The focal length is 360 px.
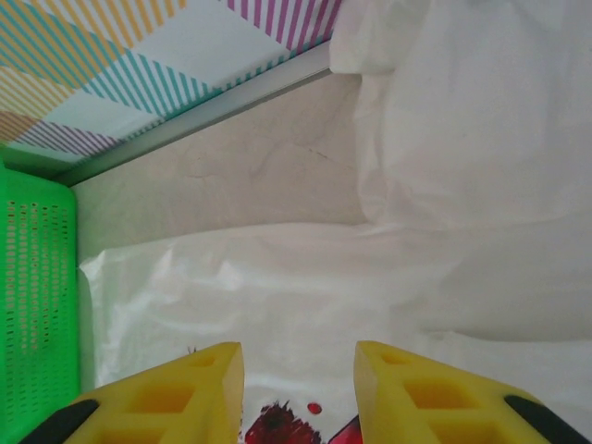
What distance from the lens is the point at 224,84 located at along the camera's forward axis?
1.096 feet

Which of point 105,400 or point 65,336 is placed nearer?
point 105,400

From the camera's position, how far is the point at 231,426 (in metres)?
0.081

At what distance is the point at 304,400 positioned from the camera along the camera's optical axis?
26.3 cm

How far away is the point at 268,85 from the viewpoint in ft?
0.997

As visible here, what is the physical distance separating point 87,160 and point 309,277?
40.4 centimetres

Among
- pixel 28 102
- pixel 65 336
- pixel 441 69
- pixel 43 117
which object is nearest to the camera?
pixel 441 69

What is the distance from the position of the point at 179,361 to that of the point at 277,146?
0.225 m

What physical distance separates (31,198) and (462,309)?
18.42 inches

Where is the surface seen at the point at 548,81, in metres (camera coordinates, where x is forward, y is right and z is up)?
(0.181, 0.129, 0.071)

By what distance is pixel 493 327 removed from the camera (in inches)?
7.60

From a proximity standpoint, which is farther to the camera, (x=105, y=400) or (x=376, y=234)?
(x=376, y=234)

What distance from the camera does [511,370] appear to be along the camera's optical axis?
0.616 ft

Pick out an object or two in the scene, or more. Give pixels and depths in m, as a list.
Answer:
- white cloth (278,288): 0.280 m

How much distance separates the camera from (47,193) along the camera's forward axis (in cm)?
44.5

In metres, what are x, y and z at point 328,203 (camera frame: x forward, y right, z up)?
(0.256, 0.026, 0.014)

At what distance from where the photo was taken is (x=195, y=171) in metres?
0.342
